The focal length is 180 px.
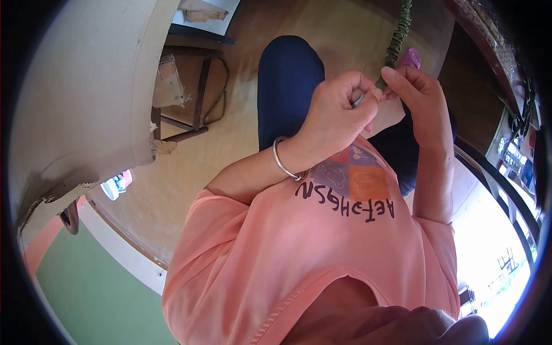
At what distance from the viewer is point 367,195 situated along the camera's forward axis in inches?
8.80

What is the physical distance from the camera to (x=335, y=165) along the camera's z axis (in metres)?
0.258

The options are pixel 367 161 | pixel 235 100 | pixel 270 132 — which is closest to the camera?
pixel 367 161

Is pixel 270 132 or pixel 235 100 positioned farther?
pixel 235 100

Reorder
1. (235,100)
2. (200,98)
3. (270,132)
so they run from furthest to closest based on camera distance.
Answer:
1. (235,100)
2. (200,98)
3. (270,132)

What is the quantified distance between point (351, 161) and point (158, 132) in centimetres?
61.6

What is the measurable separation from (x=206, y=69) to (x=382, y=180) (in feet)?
2.407

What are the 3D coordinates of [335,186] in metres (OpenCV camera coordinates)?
(0.077, 0.021, 0.228)

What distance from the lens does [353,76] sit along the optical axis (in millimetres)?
147

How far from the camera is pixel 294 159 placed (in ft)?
0.642

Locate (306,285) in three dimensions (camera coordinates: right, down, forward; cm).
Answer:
(2.7, 11.2, 14.4)

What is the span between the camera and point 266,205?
0.658ft

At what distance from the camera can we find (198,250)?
16.0 centimetres

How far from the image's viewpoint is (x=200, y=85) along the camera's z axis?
25.22 inches

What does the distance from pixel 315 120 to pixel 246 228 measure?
0.437 feet

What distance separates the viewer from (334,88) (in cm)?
14.9

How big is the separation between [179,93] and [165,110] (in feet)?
2.126

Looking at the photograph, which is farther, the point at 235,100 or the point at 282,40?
the point at 235,100

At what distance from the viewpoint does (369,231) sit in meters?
0.181

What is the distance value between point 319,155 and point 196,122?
732 millimetres

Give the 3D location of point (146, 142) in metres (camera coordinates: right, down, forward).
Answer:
(-0.291, -0.063, 0.305)

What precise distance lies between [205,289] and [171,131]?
100.5 cm
